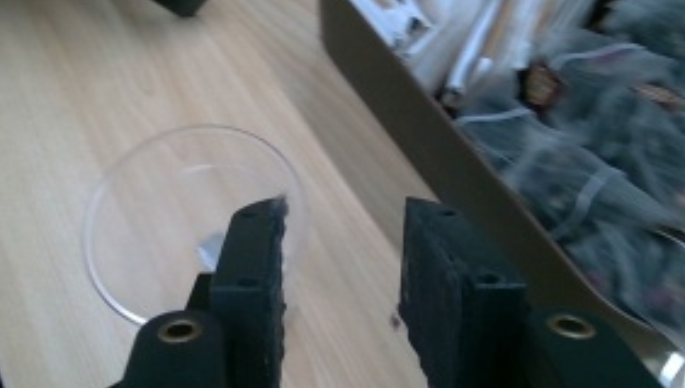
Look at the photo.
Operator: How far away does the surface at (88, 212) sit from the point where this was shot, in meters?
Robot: 0.262 metres
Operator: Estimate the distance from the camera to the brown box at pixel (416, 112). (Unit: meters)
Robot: 0.232 metres
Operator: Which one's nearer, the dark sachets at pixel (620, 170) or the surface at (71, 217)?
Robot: The dark sachets at pixel (620, 170)
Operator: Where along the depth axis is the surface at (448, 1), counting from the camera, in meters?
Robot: 0.253 metres
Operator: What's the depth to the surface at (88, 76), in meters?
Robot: 0.297 metres
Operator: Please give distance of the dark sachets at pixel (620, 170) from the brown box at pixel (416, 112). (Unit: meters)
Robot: 0.081 metres
